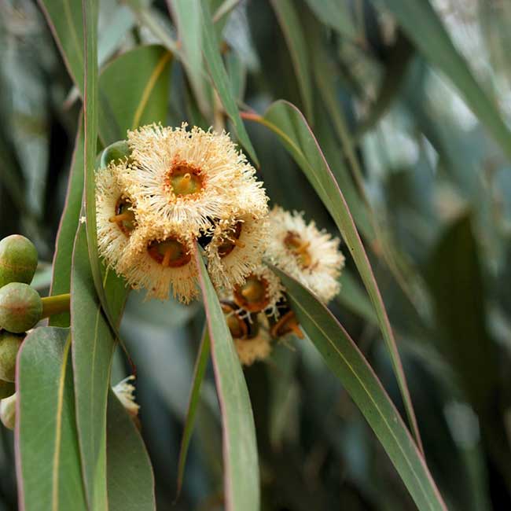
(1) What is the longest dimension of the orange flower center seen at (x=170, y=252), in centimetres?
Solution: I'd put the orange flower center seen at (x=170, y=252) at 1.0 centimeters.
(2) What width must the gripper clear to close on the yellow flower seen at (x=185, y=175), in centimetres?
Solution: It measures about 3.2 centimeters.
